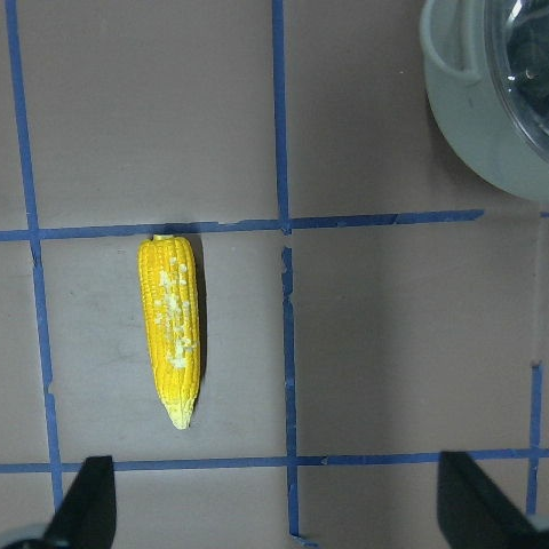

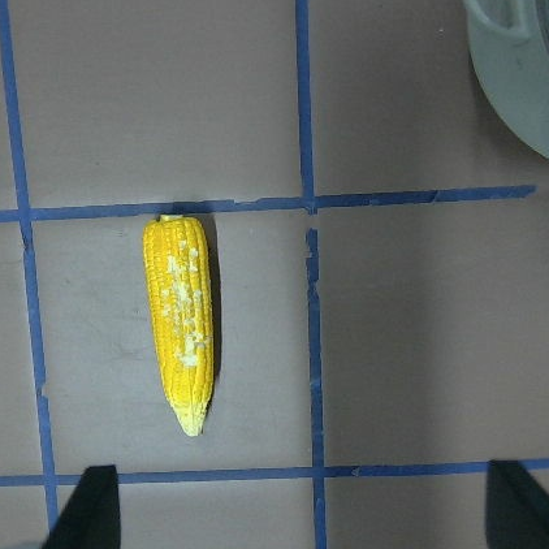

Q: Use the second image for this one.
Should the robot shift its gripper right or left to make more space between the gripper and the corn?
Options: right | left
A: right
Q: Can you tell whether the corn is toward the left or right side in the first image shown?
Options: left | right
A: left
